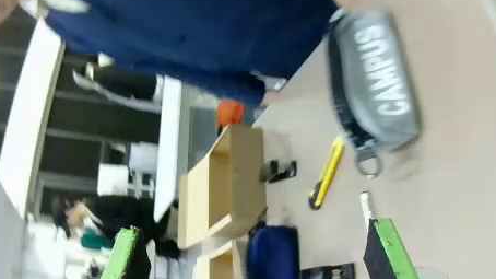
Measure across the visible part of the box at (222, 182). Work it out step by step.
True size ≈ 26.7 cm
Endpoints: (222, 134), (222, 237)
Size in pixels = 237 - 134 = 103 px
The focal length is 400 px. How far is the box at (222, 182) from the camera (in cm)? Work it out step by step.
Depth = focal length * true size / size in pixels = 400 * 26.7 / 103 = 103.7 cm
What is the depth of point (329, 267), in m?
0.553
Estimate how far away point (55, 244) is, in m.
5.292
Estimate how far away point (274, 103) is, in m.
0.939
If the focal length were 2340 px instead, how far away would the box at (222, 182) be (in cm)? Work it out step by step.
Depth = focal length * true size / size in pixels = 2340 * 26.7 / 103 = 606.6 cm
